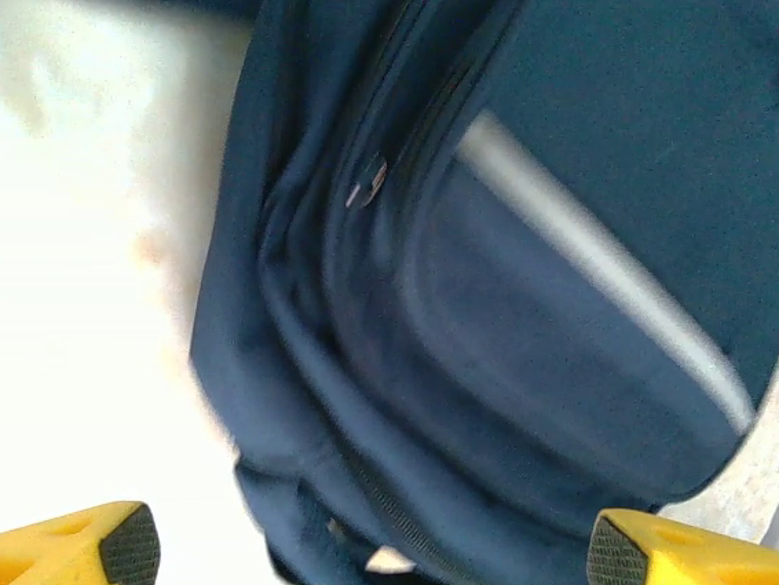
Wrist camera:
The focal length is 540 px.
The side of the gripper that the bag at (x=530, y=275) is on is the right.
In the gripper's forward direction, the gap from the tips to the bag measures 10.5 cm.
In the gripper frame, the vertical correction needed to align with the bag is 0.9 cm up.
